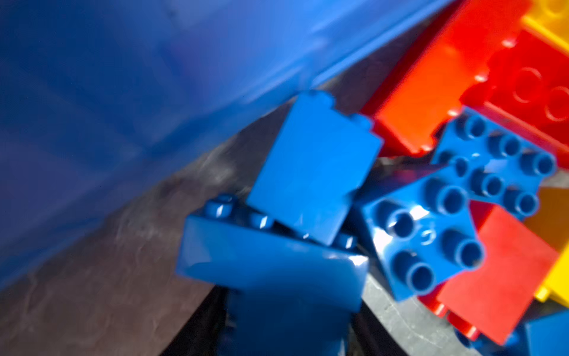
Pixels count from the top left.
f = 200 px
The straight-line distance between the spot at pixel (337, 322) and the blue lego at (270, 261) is 3.1 cm.
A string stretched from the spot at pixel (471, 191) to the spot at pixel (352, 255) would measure 5.9 cm.
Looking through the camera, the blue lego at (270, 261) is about 6.7 cm away.
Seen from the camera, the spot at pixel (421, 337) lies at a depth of 10.5 cm.
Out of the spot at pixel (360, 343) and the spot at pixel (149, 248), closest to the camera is the spot at pixel (360, 343).
